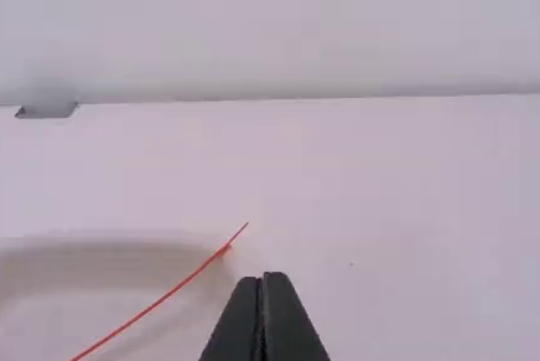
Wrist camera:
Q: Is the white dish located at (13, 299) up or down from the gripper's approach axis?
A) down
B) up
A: A)
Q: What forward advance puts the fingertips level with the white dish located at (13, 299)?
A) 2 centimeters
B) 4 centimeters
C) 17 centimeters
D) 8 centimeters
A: C)
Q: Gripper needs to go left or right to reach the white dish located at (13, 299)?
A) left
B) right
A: A)
